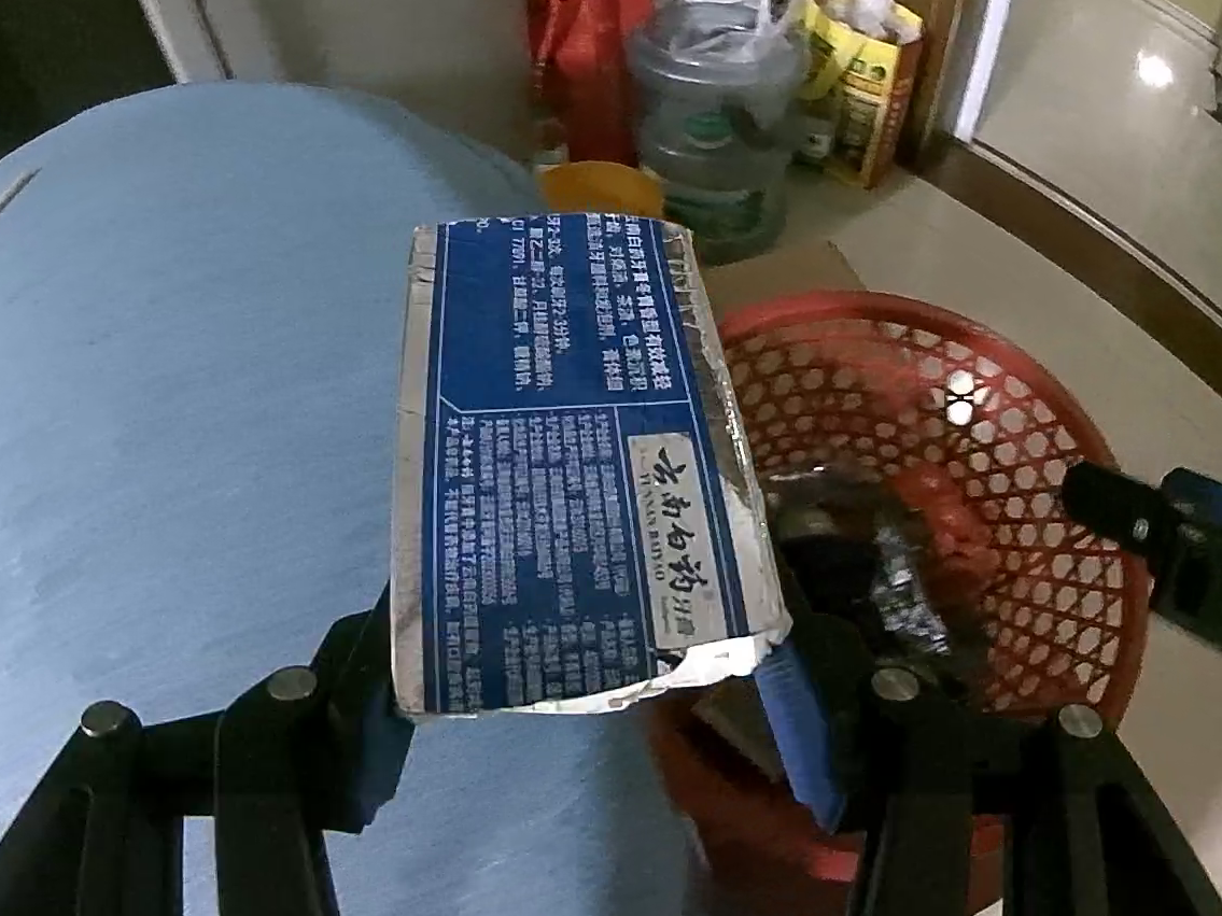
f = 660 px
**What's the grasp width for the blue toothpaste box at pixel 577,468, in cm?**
About 5.4 cm.

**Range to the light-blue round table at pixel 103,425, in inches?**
About 8.6 in.

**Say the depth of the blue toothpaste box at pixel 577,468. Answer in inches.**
About 3.9 in.

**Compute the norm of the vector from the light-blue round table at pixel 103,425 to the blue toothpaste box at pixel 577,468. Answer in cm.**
About 23.0 cm.

